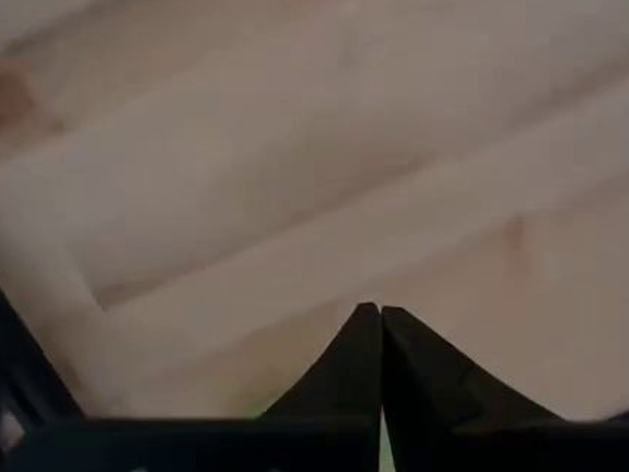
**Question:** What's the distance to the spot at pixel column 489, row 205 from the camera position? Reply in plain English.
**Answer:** Depth: 263 mm.

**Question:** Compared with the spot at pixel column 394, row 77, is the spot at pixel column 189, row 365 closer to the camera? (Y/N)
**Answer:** N

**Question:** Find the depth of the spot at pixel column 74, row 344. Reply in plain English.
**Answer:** Close to 279 mm.

